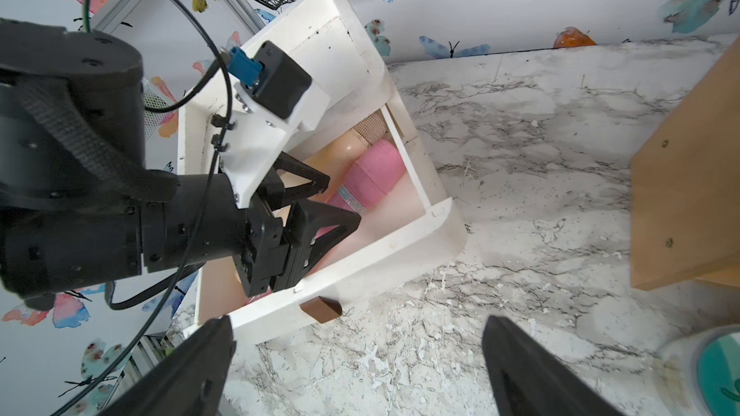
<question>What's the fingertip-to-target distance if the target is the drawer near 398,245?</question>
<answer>Roughly 10.8 centimetres.</answer>
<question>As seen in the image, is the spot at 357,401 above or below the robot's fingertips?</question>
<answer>Below.</answer>
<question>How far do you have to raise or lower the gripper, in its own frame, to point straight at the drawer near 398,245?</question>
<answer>Down: 4.0 centimetres.</answer>
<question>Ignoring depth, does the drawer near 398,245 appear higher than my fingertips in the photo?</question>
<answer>Yes.</answer>
